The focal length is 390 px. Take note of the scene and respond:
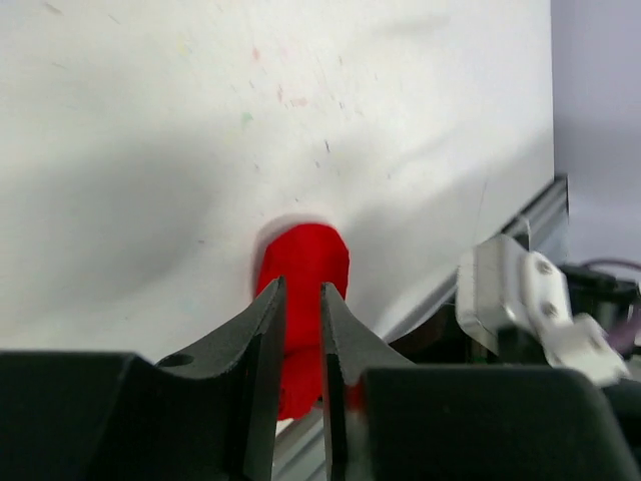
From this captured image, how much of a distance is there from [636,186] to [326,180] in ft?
1.813

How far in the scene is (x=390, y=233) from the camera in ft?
1.147

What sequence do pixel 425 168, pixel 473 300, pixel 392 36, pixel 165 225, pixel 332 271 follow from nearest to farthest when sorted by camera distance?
1. pixel 473 300
2. pixel 165 225
3. pixel 332 271
4. pixel 392 36
5. pixel 425 168

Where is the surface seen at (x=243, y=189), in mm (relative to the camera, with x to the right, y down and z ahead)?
(-47, -33, 245)

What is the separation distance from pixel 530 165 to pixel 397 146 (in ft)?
1.021

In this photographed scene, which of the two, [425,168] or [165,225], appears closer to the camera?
[165,225]

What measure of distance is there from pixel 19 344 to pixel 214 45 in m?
0.181

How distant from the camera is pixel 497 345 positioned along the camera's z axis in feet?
0.497

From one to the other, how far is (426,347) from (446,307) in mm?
26

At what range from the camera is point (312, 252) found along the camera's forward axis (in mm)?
276

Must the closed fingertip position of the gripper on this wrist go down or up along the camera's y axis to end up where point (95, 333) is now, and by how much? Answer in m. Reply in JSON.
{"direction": "down", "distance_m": 0.028}

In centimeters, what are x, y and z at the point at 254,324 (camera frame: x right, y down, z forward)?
(-1.6, 2.0, 9.8)

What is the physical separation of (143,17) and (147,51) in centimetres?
1.6

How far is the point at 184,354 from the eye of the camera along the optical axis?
78 millimetres

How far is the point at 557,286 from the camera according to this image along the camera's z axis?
16.3 centimetres

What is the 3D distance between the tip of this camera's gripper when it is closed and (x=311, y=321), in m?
0.133

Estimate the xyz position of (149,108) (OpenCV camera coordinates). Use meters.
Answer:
(-0.088, -0.070, 0.202)

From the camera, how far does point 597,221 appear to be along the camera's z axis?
640 millimetres

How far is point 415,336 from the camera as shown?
238 mm

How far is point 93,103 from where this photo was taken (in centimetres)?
18.4

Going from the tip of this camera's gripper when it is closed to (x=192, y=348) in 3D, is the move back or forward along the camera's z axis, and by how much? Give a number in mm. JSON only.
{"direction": "back", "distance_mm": 66}

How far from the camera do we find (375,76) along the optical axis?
313mm

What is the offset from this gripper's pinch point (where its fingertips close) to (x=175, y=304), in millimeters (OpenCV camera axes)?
(-76, 17, 75)

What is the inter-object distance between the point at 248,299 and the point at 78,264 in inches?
4.02

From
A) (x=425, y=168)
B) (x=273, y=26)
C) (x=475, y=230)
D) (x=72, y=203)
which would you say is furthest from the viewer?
(x=475, y=230)

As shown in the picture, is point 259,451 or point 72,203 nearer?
point 259,451
